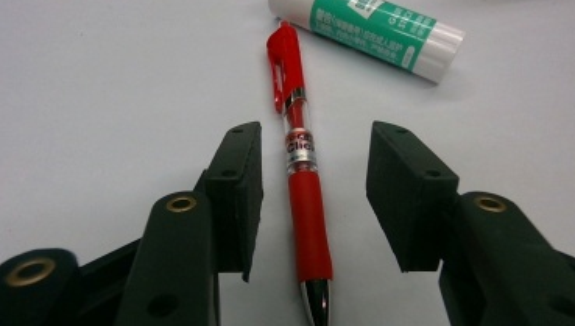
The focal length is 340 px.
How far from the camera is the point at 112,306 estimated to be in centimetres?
6.3

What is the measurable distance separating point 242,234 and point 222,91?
0.320 feet

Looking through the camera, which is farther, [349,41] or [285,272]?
[349,41]

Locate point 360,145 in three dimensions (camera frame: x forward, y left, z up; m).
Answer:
(0.143, -0.031, 0.007)

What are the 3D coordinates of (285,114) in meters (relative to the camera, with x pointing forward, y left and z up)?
(0.143, 0.001, 0.020)

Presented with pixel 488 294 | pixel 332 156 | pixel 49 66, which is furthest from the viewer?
pixel 49 66

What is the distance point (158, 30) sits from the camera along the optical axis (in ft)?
0.600

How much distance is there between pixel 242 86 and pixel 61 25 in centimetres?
11.0

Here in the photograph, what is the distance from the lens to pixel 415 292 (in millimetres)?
110

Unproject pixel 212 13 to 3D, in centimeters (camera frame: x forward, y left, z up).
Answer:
(19.3, 4.2, 8.5)

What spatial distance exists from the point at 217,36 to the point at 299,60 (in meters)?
0.053

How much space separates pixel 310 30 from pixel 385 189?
11.6 cm

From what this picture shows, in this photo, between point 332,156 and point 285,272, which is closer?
point 285,272

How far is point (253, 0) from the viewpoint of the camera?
201 millimetres

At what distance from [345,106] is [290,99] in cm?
2.7

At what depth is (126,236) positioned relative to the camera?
0.119m

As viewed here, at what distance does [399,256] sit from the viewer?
8.3 centimetres

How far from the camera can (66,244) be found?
0.382 feet

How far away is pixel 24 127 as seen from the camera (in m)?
0.144

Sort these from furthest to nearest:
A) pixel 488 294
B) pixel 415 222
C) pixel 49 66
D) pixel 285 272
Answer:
pixel 49 66 → pixel 285 272 → pixel 415 222 → pixel 488 294

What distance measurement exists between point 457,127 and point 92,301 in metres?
0.148

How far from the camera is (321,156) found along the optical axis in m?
0.140

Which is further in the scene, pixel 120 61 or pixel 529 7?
pixel 529 7
